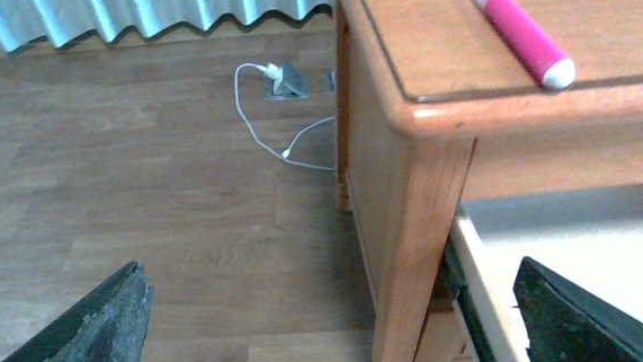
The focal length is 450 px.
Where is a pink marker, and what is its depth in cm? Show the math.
Pixel: (546, 61)
Endpoints: (508, 43), (532, 20)
Apparent size = √((532 - 508)² + (43 - 20)²) = 33 px
True size ≈ 2.0 cm
Depth = focal length × true size / apparent size = 450 × 2.0 / 33 = 27.3 cm
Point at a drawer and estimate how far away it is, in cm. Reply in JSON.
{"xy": [581, 232], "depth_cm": 41.7}
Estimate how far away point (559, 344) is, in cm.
8.4
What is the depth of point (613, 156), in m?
0.293
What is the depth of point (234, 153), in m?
1.077
